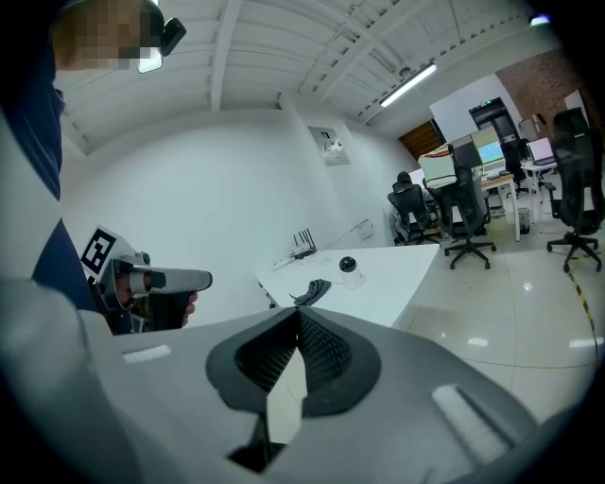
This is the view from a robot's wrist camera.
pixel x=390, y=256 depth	23 inches
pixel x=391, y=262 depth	21 inches
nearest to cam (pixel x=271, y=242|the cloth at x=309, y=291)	The cloth at x=309, y=291
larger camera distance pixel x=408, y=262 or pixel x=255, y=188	Pixel x=255, y=188
